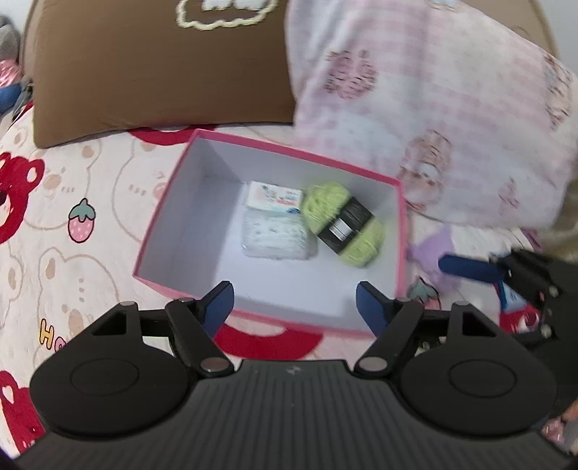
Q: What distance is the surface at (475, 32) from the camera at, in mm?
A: 250 mm
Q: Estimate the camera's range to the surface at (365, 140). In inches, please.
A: 14.0 in
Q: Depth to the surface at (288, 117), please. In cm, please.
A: 43.5 cm
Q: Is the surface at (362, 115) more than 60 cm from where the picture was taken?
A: No
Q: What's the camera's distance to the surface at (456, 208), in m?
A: 0.418 m
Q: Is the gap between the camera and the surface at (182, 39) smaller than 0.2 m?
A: No
